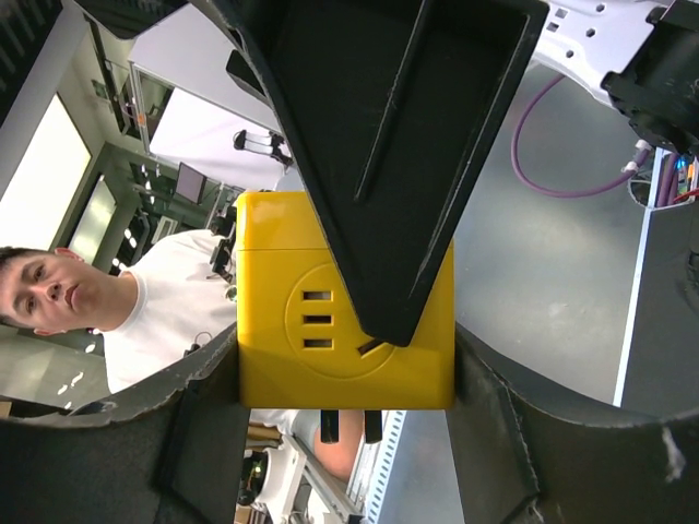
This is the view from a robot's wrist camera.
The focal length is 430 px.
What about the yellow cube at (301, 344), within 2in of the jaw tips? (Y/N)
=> Y
